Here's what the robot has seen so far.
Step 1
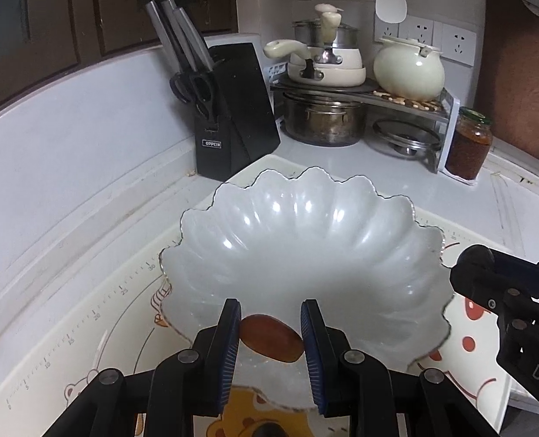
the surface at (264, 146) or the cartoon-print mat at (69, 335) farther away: The surface at (264, 146)
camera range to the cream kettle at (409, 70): 415 millimetres
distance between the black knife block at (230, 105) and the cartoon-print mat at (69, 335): 392 millimetres
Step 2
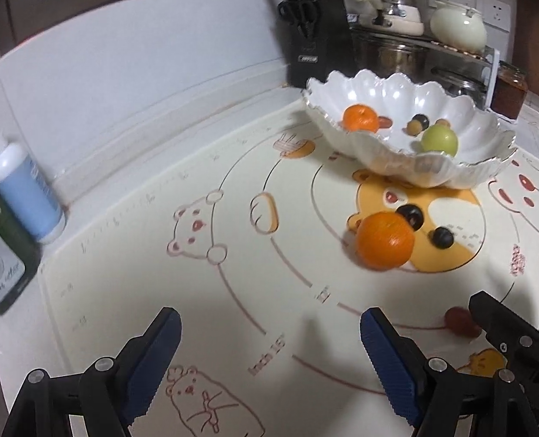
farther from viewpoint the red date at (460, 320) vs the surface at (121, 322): The surface at (121, 322)
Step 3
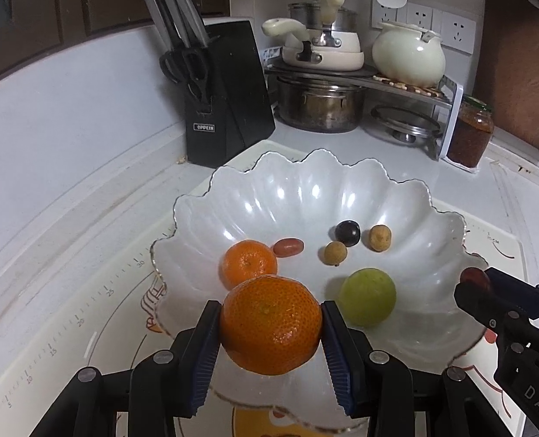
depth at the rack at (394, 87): 417 millimetres
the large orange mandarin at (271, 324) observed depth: 95 millimetres
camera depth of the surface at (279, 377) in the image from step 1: 181 millimetres
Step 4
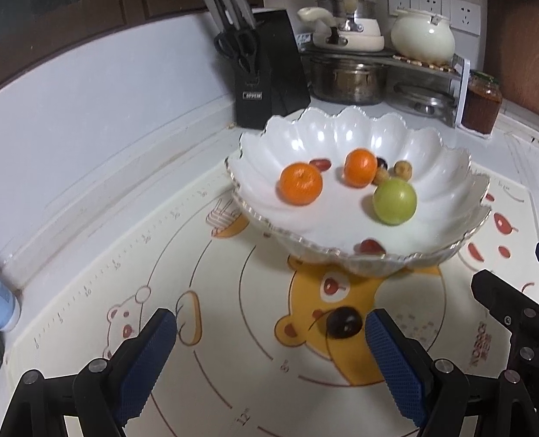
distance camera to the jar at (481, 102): 410 millimetres
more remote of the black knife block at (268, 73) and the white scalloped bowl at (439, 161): The black knife block
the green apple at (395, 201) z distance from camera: 242 millimetres
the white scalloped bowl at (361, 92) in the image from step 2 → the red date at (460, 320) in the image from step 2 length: 356 millimetres
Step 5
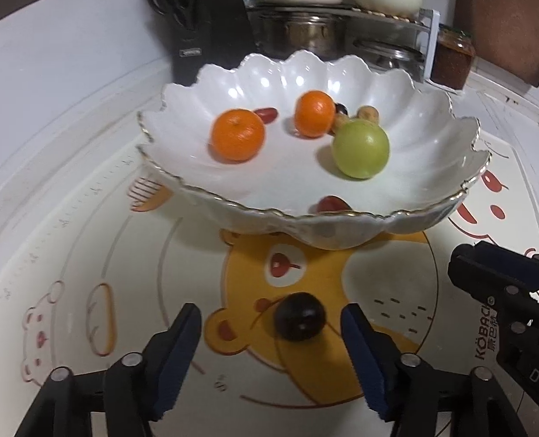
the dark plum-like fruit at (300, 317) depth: 124 millimetres
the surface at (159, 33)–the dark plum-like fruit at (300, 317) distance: 500 millimetres
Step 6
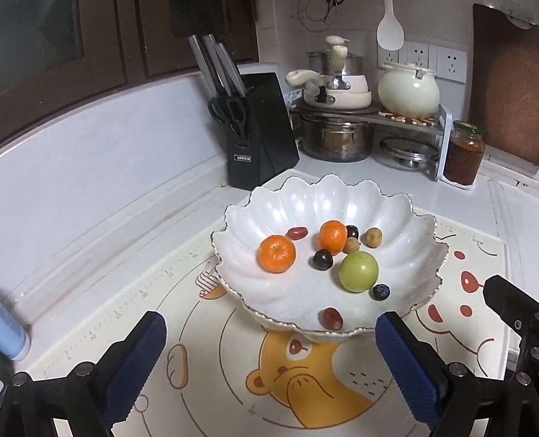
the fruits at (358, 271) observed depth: 283 millimetres
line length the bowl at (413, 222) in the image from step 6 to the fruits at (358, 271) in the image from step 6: 128 millimetres
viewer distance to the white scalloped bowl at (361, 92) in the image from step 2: 372 millimetres
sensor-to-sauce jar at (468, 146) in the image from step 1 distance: 417 millimetres
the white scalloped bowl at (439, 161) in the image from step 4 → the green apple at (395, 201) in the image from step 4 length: 126 millimetres
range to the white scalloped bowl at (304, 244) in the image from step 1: 327 millimetres
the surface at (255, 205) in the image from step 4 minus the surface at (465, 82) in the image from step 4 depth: -130 millimetres
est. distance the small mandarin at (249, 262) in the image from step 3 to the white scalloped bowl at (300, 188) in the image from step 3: 127 millimetres
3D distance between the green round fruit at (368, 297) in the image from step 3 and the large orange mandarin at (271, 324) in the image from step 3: 123 millimetres
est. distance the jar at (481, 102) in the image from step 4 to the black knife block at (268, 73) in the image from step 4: 462 millimetres
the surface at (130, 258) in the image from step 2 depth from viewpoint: 227 millimetres
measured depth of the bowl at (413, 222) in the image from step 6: 336 millimetres
